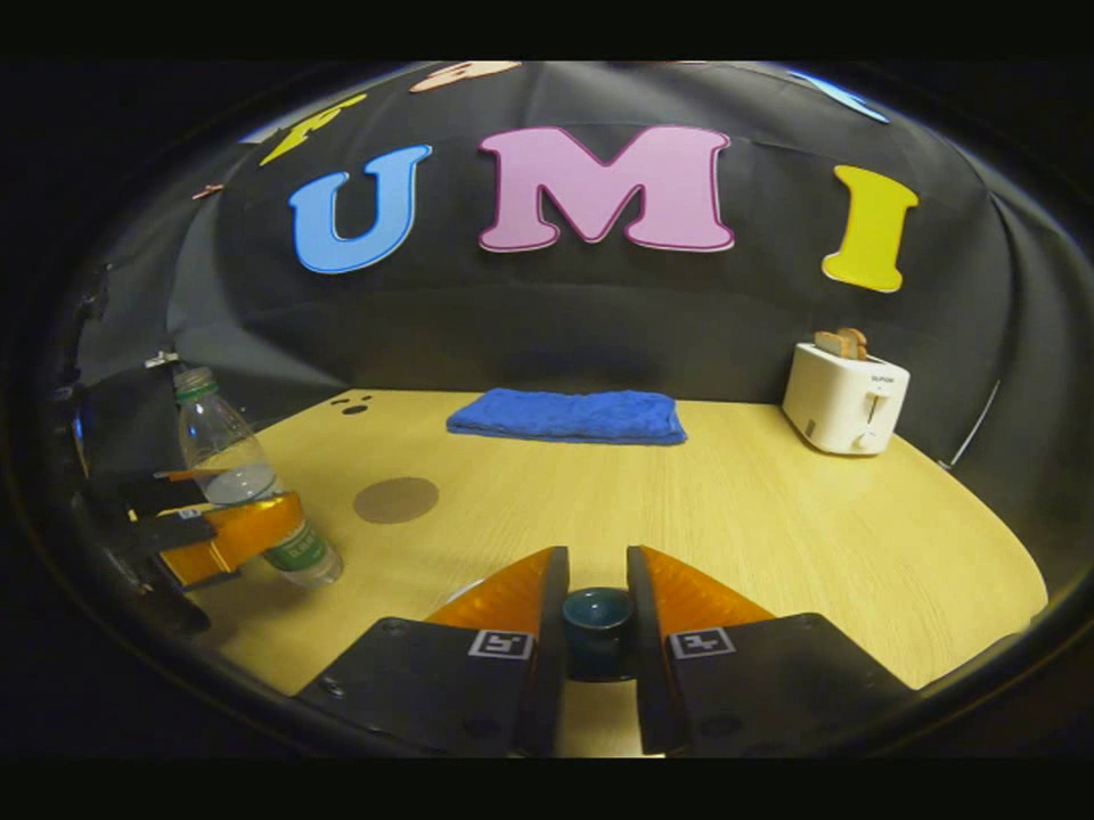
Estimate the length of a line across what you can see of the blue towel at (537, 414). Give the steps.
Real span ~ 35.5 cm
Opposite edges: (455, 413), (677, 418)
Apparent span = sqrt((677 - 455)**2 + (418 - 413)**2) = 222 px
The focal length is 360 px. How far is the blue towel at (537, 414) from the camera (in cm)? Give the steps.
Distance = focal length * real span / apparent span = 360 * 35.5 / 222 = 57.6 cm
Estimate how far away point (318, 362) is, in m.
0.675
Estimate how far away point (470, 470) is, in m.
0.432
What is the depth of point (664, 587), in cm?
10.6
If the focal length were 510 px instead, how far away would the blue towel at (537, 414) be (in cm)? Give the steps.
Distance = focal length * real span / apparent span = 510 * 35.5 / 222 = 81.6 cm
